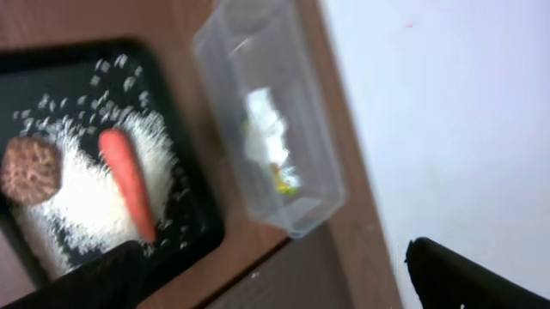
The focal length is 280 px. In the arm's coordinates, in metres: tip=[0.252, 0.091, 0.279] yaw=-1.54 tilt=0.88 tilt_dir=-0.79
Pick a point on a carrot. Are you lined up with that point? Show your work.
Carrot: at (115, 142)
Spot straight below the gripper: (102, 201)
Offset right in the image ~ 0.004 m
Offset up in the image ~ 0.065 m
Image right, in the arm's axes = (cos(yaw), sin(yaw)) = (cos(-1.54), sin(-1.54)) = (0.031, -1.000)
Image up, in the arm's axes = (-sin(yaw), cos(yaw)) = (1.000, 0.031)
Move = offset right * image right + offset up * image up = 0.004 * (0.031, -1.000) + 0.065 * (1.000, 0.031) = (0.065, -0.002) m
Target = tip + move = (0.252, 0.091) + (0.065, -0.002) = (0.317, 0.089) m
Distance to move = sqrt(0.065**2 + (-0.002)**2) = 0.065 m
Lined up (within 0.02 m)? 0.065 >= 0.02, so no
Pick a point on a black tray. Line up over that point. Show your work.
Black tray: at (52, 71)
Spot straight below the gripper: (102, 201)
Offset right in the image ~ -0.054 m
Offset up in the image ~ 0.138 m
Image right, in the arm's axes = (cos(yaw), sin(yaw)) = (cos(-1.54), sin(-1.54)) = (0.031, -1.000)
Image up, in the arm's axes = (-sin(yaw), cos(yaw)) = (1.000, 0.031)
Move = offset right * image right + offset up * image up = -0.054 * (0.031, -1.000) + 0.138 * (1.000, 0.031) = (0.136, 0.058) m
Target = tip + move = (0.252, 0.091) + (0.136, 0.058) = (0.388, 0.149) m
Distance to move = sqrt(0.136**2 + 0.058**2) = 0.148 m
Lined up to begin with (within 0.02 m)? 0.148 >= 0.02, so no
